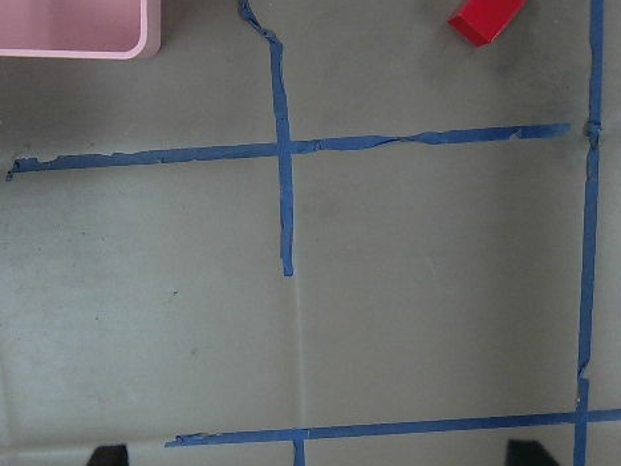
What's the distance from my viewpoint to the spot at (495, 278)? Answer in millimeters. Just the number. 504
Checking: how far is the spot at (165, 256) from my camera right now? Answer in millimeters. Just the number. 484
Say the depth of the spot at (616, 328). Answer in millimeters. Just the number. 519
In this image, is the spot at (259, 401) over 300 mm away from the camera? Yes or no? yes
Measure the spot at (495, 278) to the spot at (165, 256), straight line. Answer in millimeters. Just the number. 266
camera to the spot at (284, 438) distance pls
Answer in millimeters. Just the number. 520
